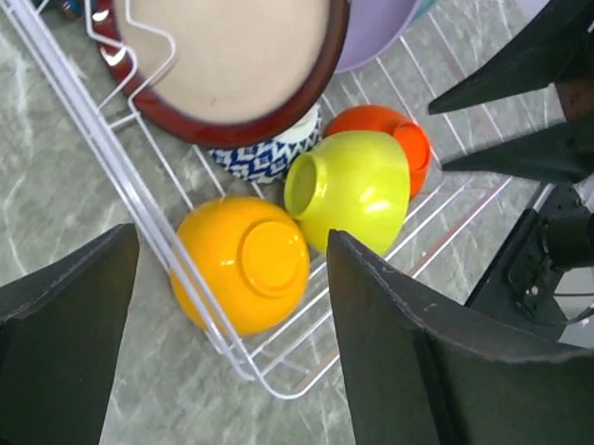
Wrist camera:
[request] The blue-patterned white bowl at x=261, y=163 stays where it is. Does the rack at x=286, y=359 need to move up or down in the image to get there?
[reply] Up
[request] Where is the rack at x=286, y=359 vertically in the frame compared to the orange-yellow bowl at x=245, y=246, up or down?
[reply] Down
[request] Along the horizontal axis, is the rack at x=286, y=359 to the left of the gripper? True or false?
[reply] False
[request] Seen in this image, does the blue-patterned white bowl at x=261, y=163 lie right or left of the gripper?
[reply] Right
